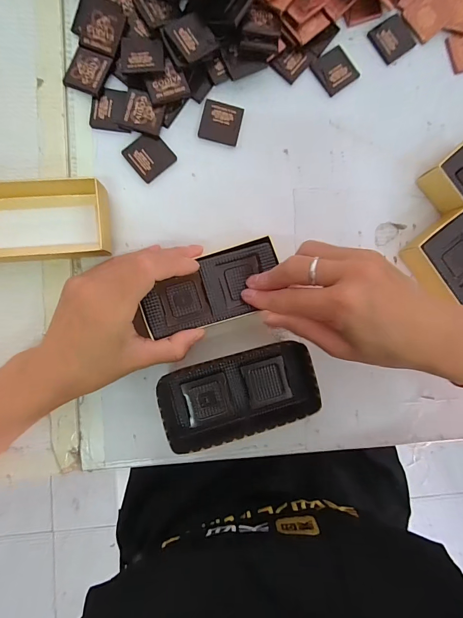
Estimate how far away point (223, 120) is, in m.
0.29
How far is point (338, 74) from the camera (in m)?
0.30
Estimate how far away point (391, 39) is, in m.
0.30
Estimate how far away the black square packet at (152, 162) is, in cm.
28.8
